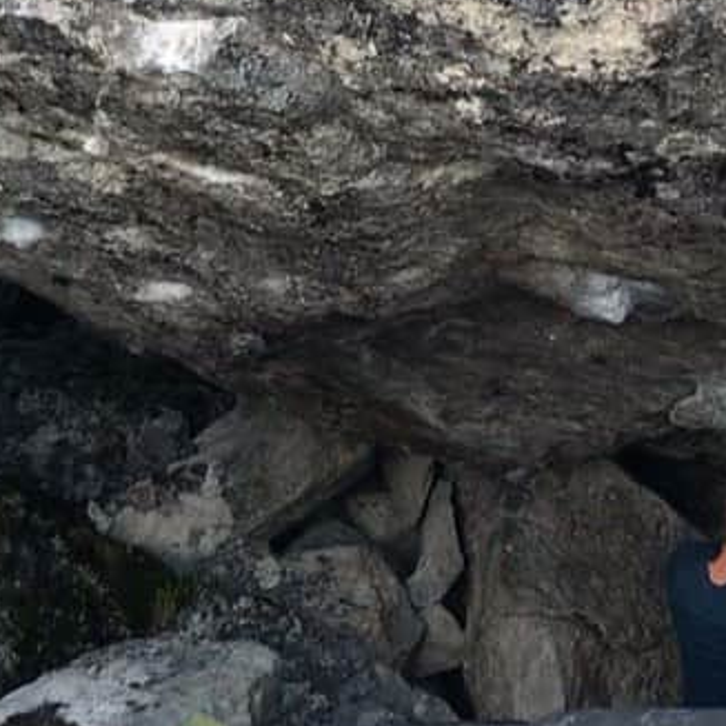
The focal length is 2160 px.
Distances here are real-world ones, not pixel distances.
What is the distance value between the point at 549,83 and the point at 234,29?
74 centimetres

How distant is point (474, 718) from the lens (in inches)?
301

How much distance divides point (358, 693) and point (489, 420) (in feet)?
3.43

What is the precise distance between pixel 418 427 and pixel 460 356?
2.31 ft

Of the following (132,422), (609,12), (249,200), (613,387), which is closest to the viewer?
(609,12)

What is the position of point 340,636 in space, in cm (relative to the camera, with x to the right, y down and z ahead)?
(-7, 94, 752)

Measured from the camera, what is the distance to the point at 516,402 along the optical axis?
273 inches

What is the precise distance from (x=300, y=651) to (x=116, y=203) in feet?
7.52

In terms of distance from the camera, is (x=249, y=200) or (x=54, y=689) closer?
(x=249, y=200)

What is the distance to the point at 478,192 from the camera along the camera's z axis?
5256 millimetres

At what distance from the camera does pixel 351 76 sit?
4944mm

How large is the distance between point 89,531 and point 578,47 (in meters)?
3.50

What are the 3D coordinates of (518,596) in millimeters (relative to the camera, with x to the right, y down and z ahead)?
(545, 816, 7610)

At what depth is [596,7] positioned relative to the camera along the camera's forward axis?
14.9 feet

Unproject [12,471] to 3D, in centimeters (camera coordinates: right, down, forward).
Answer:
(-123, 38, 777)

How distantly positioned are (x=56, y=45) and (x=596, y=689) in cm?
336

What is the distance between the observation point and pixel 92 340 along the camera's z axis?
8.14 meters

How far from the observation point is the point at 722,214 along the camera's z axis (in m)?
5.04

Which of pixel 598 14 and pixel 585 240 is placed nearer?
pixel 598 14

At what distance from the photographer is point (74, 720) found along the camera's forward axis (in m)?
6.88

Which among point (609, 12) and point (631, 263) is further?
point (631, 263)

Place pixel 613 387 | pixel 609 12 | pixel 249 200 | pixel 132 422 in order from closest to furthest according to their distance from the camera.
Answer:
pixel 609 12 → pixel 249 200 → pixel 613 387 → pixel 132 422

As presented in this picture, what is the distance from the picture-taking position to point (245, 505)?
7.68m
